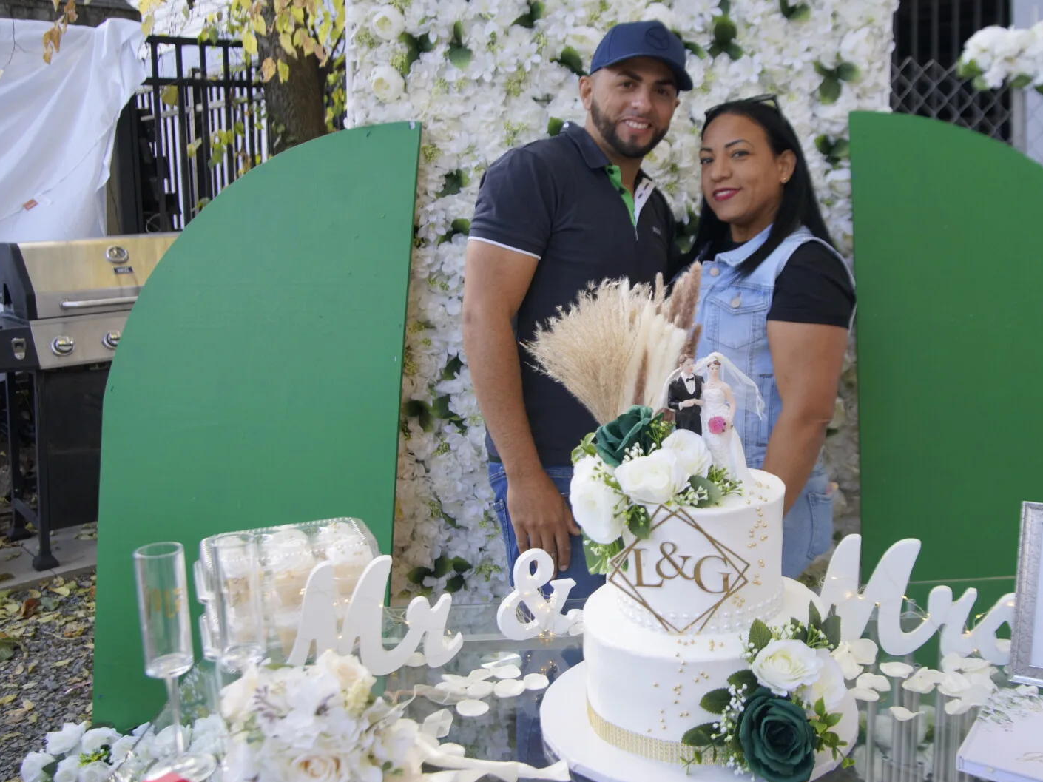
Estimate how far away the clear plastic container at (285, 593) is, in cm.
165.1
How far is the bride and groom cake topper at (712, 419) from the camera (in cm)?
134.8
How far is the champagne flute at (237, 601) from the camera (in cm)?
142.7
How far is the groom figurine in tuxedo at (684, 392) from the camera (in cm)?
135.0
